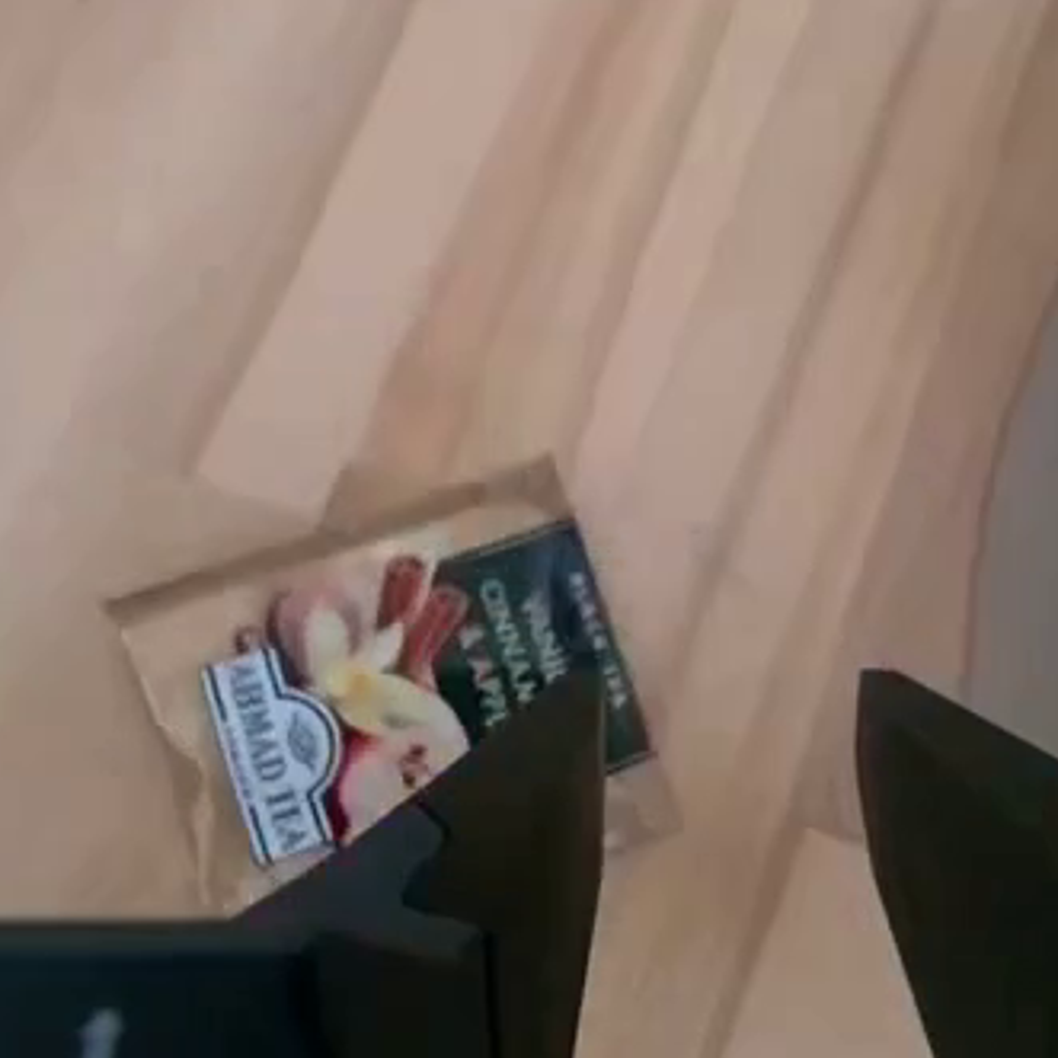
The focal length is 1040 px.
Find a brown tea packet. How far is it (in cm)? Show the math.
Location: (346, 650)
Opposite edges: (189, 769), (616, 636)
Size in the image = √((616 − 189)² + (769 − 636)²) = 447 px
True size ≈ 7.1 cm
Distance from the camera = focal length × true size ÷ size in the image = 1040 × 7.1 ÷ 447 = 16.5 cm
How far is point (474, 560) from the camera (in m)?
0.175
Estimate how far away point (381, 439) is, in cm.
18.1
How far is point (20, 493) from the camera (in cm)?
17.1
